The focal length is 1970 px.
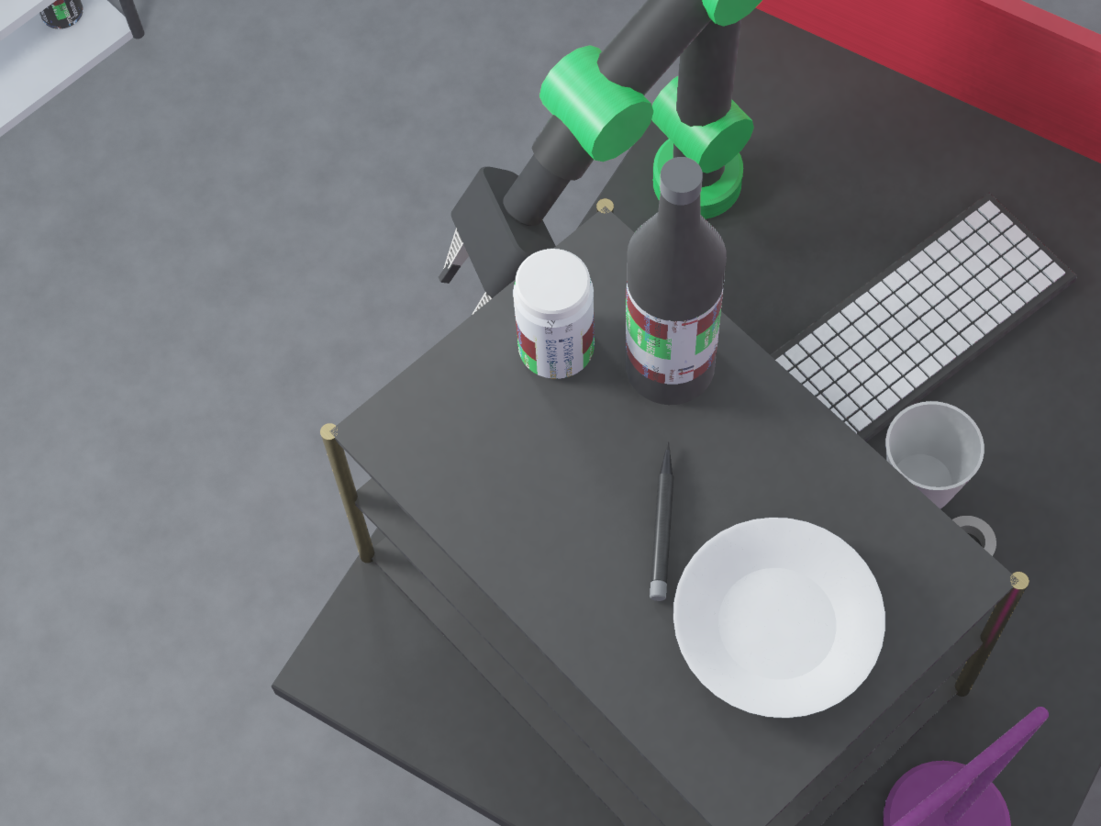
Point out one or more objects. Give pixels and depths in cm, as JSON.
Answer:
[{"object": "jar", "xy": [554, 313], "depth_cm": 156.4}, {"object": "bottle", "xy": [674, 292], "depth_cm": 148.4}]

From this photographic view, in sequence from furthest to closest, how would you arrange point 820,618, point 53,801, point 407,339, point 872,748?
point 407,339 > point 53,801 > point 872,748 > point 820,618

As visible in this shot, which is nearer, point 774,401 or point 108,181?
point 774,401

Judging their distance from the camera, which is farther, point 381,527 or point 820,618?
point 381,527

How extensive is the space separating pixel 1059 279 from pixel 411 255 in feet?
3.55

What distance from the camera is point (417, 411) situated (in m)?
1.66

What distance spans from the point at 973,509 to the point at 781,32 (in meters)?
0.59

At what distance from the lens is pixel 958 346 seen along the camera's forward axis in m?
1.98

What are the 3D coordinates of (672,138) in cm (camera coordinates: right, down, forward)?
(12.3, -27.5, 197.2)

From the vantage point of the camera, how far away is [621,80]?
5.766 ft

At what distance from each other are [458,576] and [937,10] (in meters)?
0.79

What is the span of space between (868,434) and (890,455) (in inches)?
3.75

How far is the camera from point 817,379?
6.448ft

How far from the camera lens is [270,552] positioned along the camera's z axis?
2.62 metres

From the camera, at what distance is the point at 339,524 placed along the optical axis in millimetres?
2640

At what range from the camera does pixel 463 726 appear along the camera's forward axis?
1.84 metres

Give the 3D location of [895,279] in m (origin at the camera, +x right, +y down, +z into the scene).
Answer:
(0.352, -0.136, 2.011)

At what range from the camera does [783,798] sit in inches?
59.50
